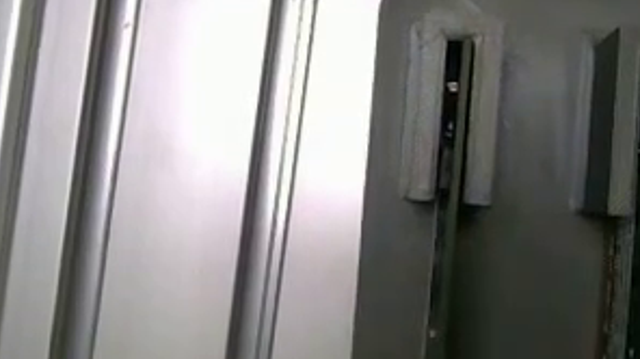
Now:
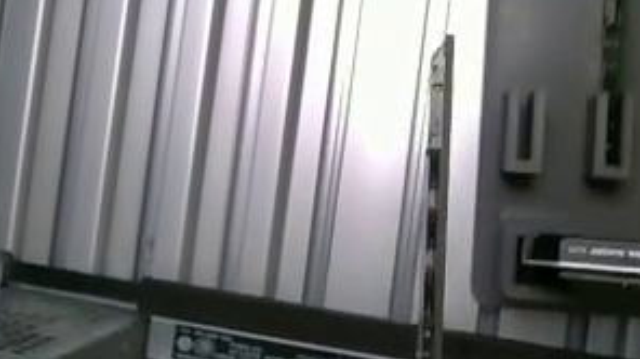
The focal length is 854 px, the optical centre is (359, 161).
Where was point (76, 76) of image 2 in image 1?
out of view
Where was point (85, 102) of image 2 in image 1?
out of view
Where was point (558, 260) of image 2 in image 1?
out of view
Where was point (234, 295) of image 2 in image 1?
out of view
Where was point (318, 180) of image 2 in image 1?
out of view
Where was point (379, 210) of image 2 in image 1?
out of view
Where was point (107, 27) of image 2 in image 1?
out of view
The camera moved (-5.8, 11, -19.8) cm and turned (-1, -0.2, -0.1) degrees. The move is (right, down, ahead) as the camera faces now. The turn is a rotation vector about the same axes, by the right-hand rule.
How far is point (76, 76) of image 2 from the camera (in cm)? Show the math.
Same point in image 1: out of view, so can't triangulate
Estimated depth ≈ 39.7 cm
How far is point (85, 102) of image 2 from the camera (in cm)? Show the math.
Same point in image 1: out of view, so can't triangulate
Estimated depth ≈ 39.5 cm
